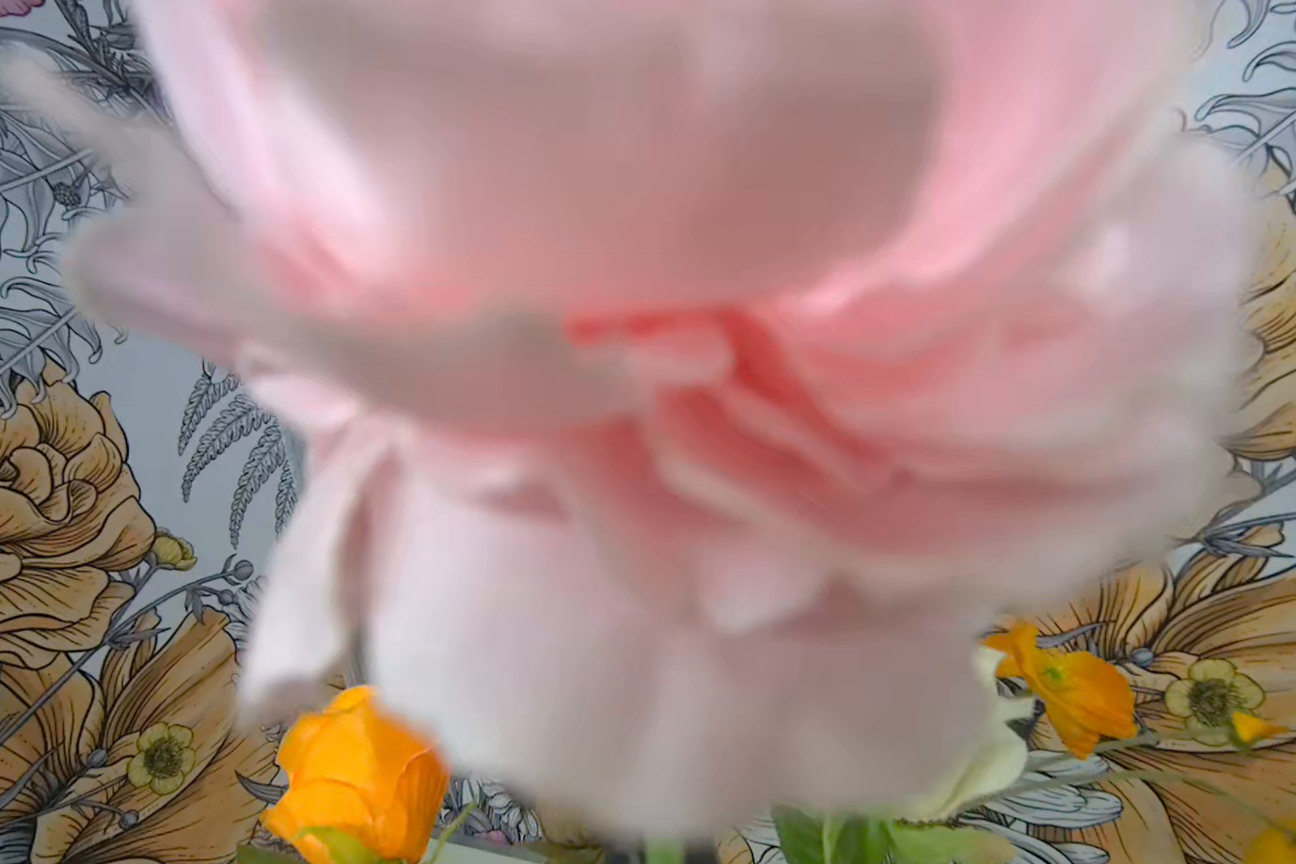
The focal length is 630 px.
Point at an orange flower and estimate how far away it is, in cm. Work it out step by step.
Position in the image: (368, 777)
Edges: (290, 731), (421, 855)
Size in pixels = √((421 - 290)² + (855 - 731)²) = 180 px
Real size ≈ 6.1 cm
Distance from the camera = focal length · real size / size in pixels = 630 · 6.1 / 180 = 21.4 cm
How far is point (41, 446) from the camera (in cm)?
52.1
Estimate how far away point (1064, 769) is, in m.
0.532
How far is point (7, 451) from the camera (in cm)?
50.1
